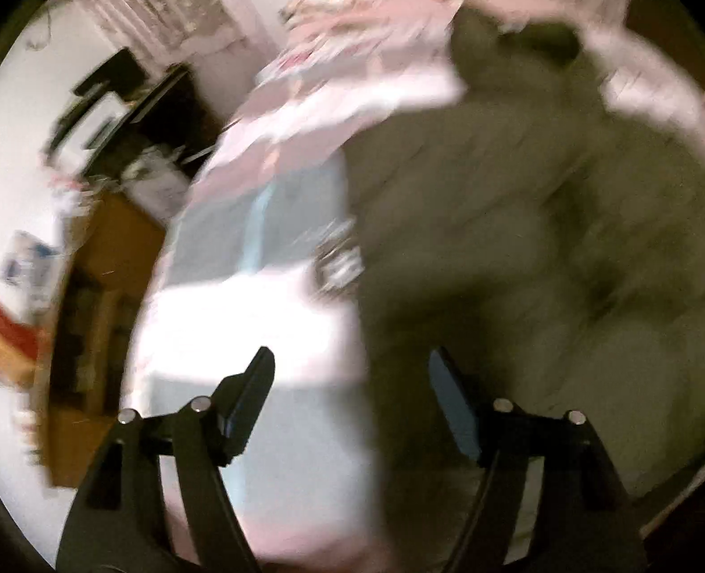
The z-distance from the camera to the spot at pixel (x=412, y=459) is 17.4 cm.
From where the picture was taken, the spot at pixel (x=489, y=180) is about 23.8 cm away.
Looking at the spot at pixel (x=324, y=432) and the spot at pixel (x=305, y=189), the camera sits closer to the spot at pixel (x=324, y=432).
The z-distance from the camera to the spot at pixel (x=336, y=437) is 20.4 cm.
The estimated depth of the grey-and-white striped bedsheet near (x=271, y=442) from the camera is 21.7 cm.
From the lens, the olive padded jacket near (x=530, y=263) is about 19.6 cm away.
Measured from the camera, the spot at pixel (x=546, y=279) is 18.6 cm away.
